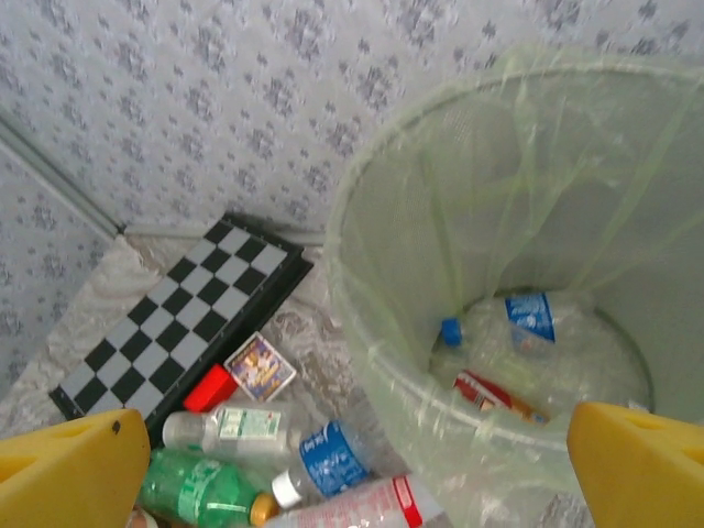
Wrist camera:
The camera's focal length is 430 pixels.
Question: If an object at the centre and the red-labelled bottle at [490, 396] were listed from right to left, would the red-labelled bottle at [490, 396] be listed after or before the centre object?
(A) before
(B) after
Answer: A

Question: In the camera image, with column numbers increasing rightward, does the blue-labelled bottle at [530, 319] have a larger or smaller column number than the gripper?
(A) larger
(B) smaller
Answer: A

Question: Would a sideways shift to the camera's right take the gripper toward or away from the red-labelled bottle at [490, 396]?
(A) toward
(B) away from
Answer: A

